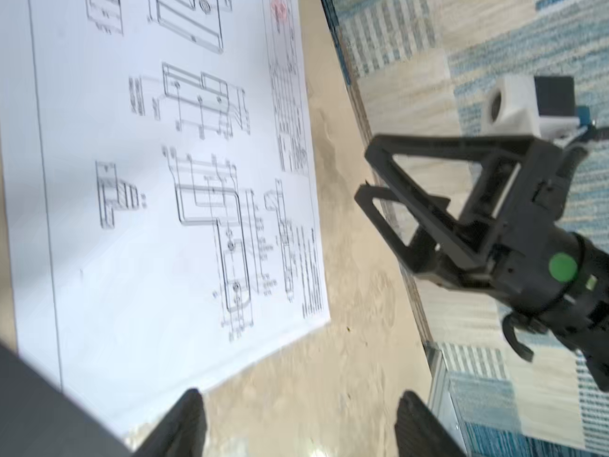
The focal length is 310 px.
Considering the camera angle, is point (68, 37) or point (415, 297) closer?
point (68, 37)

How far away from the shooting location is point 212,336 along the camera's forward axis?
18.4cm

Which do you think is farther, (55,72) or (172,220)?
(172,220)

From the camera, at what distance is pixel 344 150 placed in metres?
0.34

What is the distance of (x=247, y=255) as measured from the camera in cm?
21.2

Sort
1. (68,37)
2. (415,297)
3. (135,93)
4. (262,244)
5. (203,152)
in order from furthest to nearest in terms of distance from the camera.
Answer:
(415,297), (262,244), (203,152), (135,93), (68,37)

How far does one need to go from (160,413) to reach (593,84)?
44.1 cm

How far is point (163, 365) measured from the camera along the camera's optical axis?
0.16m

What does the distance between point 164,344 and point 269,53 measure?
0.709ft

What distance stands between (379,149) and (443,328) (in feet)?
1.45

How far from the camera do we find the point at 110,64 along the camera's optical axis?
6.12 inches

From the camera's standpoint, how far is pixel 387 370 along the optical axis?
1.215ft

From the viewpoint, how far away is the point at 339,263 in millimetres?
309

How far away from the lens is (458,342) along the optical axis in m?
0.52

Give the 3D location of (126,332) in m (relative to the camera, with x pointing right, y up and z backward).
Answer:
(-0.083, -0.045, -0.147)

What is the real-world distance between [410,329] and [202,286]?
13.79 inches

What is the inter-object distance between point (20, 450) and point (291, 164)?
0.21 metres

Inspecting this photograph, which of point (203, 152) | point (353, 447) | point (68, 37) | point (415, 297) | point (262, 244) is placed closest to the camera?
point (68, 37)

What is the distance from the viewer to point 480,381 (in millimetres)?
534

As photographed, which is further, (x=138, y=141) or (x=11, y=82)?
(x=138, y=141)

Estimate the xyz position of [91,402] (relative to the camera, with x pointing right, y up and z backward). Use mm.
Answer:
(-90, -69, -133)

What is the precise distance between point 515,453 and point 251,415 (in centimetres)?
63.5

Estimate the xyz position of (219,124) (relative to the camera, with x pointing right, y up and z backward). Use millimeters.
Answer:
(-56, 63, -206)
